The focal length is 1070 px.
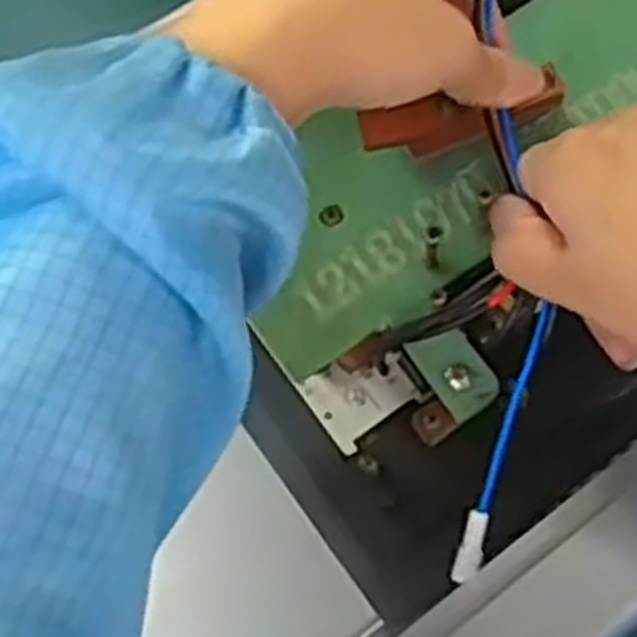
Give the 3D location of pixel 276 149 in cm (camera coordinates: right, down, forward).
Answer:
(-0.9, -4.0, 25.0)

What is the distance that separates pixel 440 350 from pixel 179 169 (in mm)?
173

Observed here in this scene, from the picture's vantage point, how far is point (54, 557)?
233mm

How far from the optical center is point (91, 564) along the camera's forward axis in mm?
240

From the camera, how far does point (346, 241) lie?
0.367 meters

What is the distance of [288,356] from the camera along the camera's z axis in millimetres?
361

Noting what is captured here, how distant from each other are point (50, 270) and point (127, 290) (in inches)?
0.66

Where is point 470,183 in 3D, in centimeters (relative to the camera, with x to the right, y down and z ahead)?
(5.4, -4.8, 37.0)

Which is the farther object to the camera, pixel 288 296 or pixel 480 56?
pixel 288 296

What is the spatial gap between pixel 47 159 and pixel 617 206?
15.4cm

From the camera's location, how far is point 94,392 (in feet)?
0.781

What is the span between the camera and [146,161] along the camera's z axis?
23.3cm

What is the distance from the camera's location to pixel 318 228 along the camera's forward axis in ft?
1.215

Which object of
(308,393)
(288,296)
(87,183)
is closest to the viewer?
(87,183)

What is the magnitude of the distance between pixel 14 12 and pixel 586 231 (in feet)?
0.911

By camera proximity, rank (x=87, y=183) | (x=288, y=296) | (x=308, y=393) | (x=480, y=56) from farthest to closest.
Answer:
1. (x=308, y=393)
2. (x=288, y=296)
3. (x=480, y=56)
4. (x=87, y=183)

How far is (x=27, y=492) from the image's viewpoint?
230 millimetres

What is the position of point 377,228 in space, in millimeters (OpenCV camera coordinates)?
(21, -32, 368)

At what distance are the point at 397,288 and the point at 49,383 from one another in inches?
5.95

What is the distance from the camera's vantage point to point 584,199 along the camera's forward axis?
301 mm

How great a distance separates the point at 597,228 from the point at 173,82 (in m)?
0.126

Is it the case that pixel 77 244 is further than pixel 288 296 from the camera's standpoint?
No

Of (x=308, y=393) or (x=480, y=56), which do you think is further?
(x=308, y=393)
